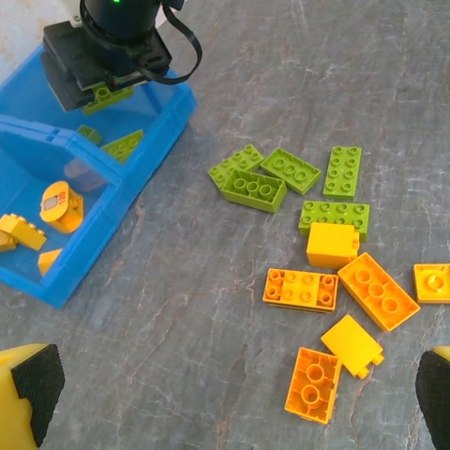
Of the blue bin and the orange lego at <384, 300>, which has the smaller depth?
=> orange lego
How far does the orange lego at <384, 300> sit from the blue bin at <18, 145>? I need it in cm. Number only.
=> 44.9
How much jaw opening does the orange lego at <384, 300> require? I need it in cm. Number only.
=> 3.5
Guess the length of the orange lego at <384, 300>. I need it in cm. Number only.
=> 6.4
